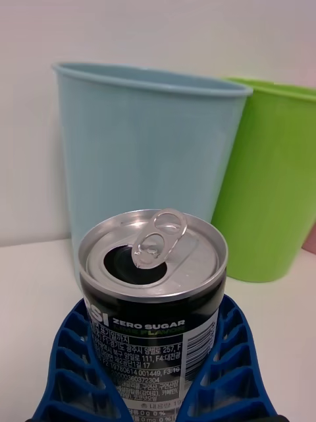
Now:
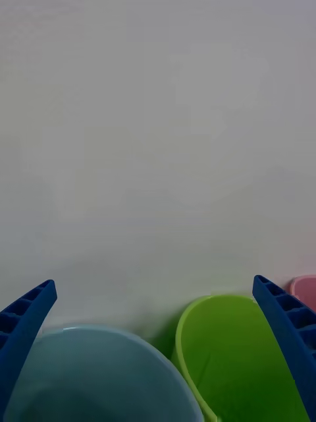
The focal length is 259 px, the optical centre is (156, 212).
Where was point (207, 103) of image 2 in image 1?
out of view
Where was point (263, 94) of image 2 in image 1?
out of view
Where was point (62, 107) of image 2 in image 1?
out of view
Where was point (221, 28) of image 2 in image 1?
out of view
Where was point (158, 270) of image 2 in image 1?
[207, 23]
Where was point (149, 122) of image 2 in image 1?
out of view
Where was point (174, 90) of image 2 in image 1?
out of view
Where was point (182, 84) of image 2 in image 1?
out of view
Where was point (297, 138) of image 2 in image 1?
out of view
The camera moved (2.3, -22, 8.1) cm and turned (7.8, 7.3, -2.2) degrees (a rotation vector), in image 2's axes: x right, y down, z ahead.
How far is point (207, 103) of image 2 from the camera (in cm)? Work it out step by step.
Same point in image 1: out of view, so can't triangulate
Depth ≈ 18.7 cm
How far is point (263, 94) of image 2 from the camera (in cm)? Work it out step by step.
Same point in image 1: out of view, so can't triangulate
Depth ≈ 20.4 cm
